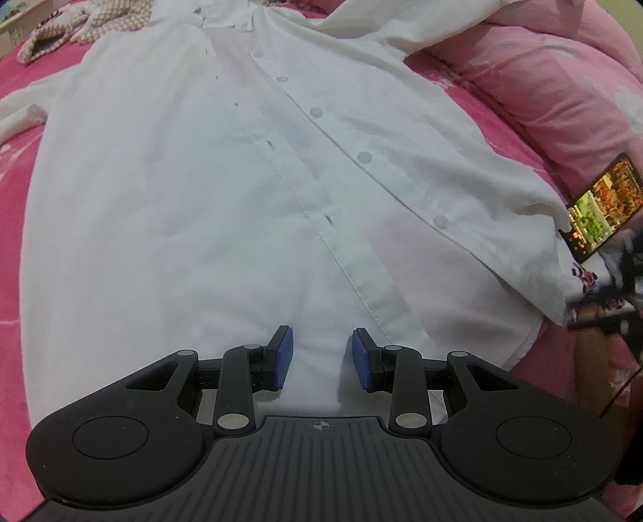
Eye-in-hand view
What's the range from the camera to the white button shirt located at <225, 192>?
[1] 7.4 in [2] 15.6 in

[1] 7.4 in

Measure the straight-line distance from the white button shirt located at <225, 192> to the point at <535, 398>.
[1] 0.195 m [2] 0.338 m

[1] 0.195 m

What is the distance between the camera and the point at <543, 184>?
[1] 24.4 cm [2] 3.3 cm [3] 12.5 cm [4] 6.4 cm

[1] 24.4 cm

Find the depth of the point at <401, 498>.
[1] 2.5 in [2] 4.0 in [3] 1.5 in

[3] 1.5 in

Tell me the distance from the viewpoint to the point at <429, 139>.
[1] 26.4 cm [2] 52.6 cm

[1] 26.4 cm

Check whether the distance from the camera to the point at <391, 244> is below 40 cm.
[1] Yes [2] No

[1] Yes

